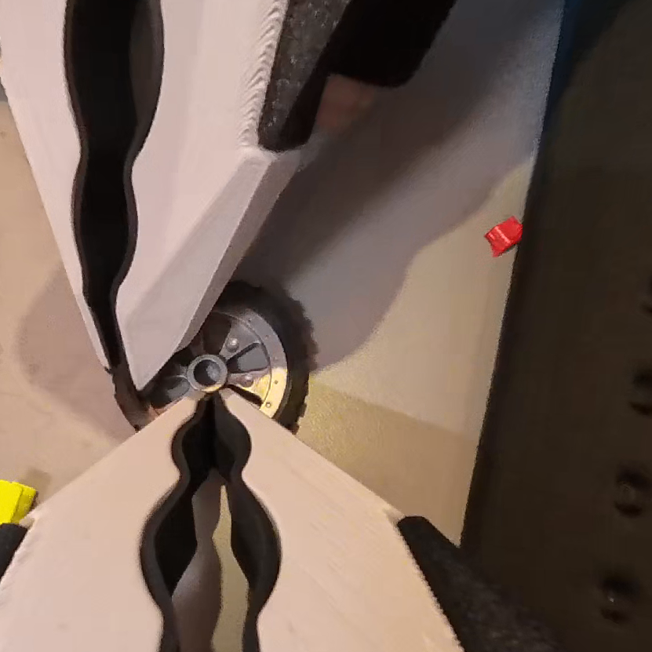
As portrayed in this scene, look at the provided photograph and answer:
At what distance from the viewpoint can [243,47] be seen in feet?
0.337

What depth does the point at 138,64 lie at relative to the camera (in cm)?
13.3

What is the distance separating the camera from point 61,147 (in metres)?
0.124

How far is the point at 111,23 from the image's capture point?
12.4 cm

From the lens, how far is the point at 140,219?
11.9 cm

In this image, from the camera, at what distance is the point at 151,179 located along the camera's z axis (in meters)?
0.116

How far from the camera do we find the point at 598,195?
0.164 meters

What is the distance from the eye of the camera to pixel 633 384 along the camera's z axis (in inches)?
5.71
